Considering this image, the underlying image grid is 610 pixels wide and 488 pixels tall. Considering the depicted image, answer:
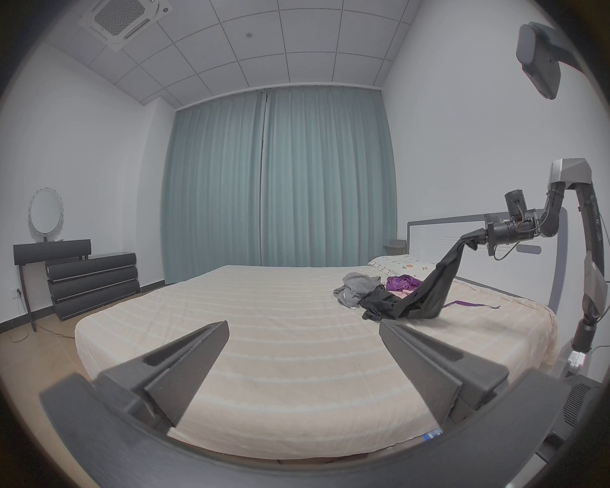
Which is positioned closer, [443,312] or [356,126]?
[443,312]

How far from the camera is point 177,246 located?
201.3 centimetres

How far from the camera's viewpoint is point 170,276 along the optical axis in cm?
205.7

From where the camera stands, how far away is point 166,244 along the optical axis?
79.58 inches

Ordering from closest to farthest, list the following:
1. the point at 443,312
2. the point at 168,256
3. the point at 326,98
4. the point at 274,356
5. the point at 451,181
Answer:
the point at 274,356
the point at 443,312
the point at 451,181
the point at 326,98
the point at 168,256

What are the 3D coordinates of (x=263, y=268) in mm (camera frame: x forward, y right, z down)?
(1547, -393, 239)

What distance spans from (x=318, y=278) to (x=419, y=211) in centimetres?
120.4

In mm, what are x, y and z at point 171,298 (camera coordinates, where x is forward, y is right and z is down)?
(692, -699, 287)

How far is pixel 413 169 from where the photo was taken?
1.446m

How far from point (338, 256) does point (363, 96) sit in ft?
7.609

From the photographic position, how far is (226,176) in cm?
192.2

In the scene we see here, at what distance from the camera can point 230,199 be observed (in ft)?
6.361

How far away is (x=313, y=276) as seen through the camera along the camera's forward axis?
4.123ft

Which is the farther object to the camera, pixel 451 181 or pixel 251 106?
pixel 251 106

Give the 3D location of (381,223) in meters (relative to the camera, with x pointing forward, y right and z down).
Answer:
(1.919, 0.953, -0.255)

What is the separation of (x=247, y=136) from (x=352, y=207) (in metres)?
1.659

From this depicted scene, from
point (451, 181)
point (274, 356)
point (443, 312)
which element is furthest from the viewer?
point (451, 181)

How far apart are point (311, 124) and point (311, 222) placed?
51.04 inches

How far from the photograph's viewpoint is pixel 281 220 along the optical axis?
6.349ft

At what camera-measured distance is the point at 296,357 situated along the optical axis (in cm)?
39.2

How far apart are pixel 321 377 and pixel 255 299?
544mm

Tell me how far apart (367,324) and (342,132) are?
218.2cm

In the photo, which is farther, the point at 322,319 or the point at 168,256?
the point at 168,256
